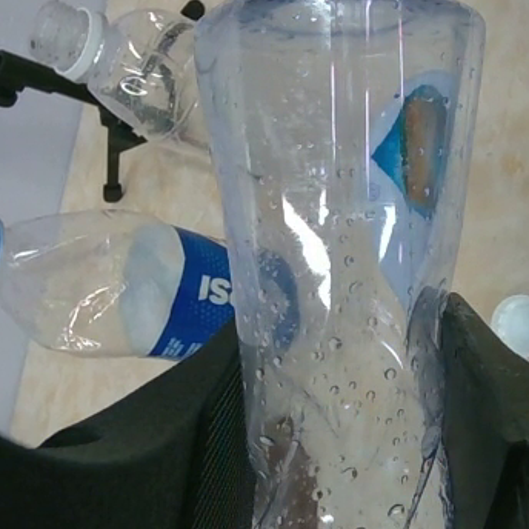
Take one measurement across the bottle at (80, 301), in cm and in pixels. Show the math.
Actual span ~ 6.0 cm
Endpoints: (79, 354), (84, 211)
Apparent span = sqrt((84 - 79)**2 + (354 - 211)**2) = 143 px
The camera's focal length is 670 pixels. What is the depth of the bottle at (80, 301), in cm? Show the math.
Depth = focal length * actual span / apparent span = 670 * 6.0 / 143 = 28.1 cm
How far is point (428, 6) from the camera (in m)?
0.106
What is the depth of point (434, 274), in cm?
11.6
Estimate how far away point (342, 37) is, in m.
0.102
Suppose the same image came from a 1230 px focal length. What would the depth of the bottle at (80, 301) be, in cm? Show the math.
Depth = focal length * actual span / apparent span = 1230 * 6.0 / 143 = 51.6 cm
